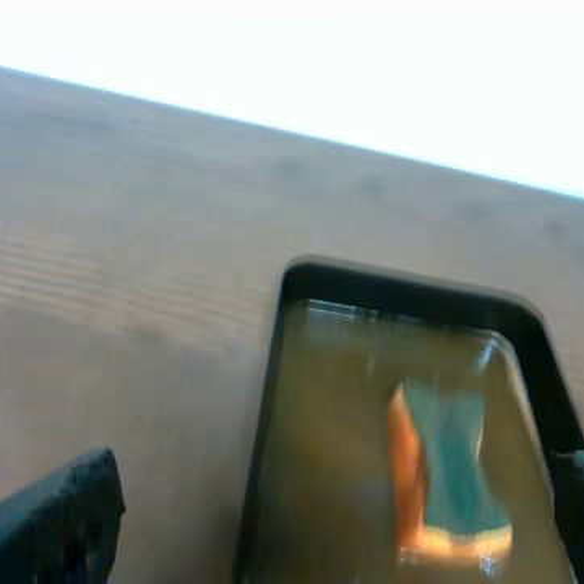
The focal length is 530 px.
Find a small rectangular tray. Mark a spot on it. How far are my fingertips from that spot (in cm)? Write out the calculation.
Where the fingertips would meet: pixel (334, 479), depth: about 9.5 cm
Small rectangular tray: pixel (377, 326), depth: about 38.2 cm
Ahead = object depth - fingertip depth = 38.2 - 9.5 = 28.7 cm
Right of the fingertips: about 2.8 cm
Down from the fingertips: about -1.0 cm
Distance = sqrt(ahead^2 + right^2 + down^2) = sqrt(28.7^2 + 2.8^2 + (-1.0)^2) = 28.9 cm
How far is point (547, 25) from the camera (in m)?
0.523
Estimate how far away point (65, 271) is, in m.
0.360
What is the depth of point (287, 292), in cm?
36.6
